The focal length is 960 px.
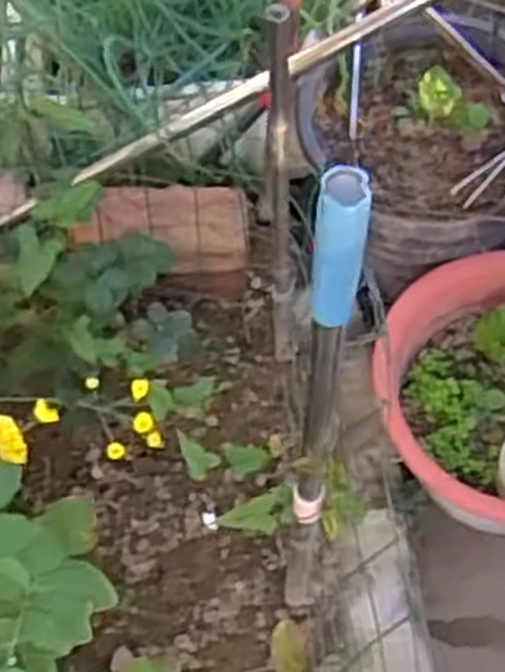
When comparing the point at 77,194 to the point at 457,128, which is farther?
the point at 457,128

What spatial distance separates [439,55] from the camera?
133.8cm

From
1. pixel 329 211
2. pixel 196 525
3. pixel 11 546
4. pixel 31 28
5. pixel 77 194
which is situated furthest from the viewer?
pixel 31 28

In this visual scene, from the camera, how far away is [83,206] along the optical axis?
42.70 inches

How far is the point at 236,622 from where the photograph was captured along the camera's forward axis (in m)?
1.161

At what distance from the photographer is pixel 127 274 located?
113.7 centimetres

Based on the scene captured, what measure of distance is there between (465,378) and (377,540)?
0.783ft

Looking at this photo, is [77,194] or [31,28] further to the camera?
[31,28]

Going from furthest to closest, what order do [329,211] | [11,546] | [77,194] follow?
[77,194] > [11,546] > [329,211]

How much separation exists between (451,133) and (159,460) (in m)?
0.577

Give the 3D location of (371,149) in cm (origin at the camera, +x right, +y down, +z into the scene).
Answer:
(16.0, -25.2, 126.7)

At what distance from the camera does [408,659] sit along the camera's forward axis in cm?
113.6

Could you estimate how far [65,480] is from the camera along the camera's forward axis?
50.28 inches

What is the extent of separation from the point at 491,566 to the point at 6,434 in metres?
0.760

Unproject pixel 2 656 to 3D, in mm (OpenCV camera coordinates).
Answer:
(-156, 200, 643)

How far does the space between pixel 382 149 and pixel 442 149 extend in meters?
0.081

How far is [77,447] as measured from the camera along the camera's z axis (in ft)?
4.266

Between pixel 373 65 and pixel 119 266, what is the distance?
1.580 feet

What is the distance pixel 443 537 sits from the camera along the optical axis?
134.0 centimetres

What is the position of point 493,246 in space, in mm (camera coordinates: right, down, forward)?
(318, -118, 1234)

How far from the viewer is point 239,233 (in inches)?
51.57

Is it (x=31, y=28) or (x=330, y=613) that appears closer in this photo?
(x=330, y=613)

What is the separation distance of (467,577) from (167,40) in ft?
2.858
